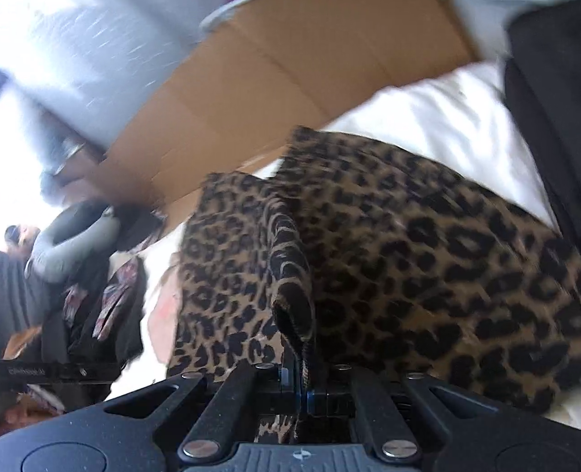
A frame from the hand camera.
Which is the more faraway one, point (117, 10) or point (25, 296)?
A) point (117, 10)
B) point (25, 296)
B)
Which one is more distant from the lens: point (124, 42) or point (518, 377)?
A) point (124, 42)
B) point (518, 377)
A)
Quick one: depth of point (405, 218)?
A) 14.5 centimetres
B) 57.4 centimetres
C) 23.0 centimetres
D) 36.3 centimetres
C)
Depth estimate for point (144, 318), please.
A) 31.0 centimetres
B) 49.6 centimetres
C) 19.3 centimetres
B)
